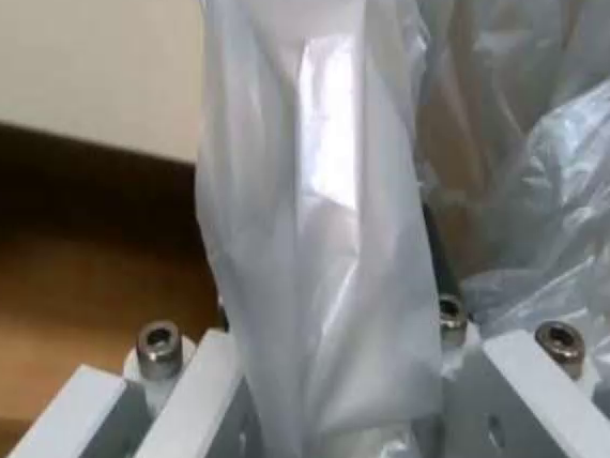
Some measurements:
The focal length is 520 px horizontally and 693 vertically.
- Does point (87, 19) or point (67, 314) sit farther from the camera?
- point (67, 314)
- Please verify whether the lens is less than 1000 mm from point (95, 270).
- yes
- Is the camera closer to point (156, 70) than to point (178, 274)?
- yes
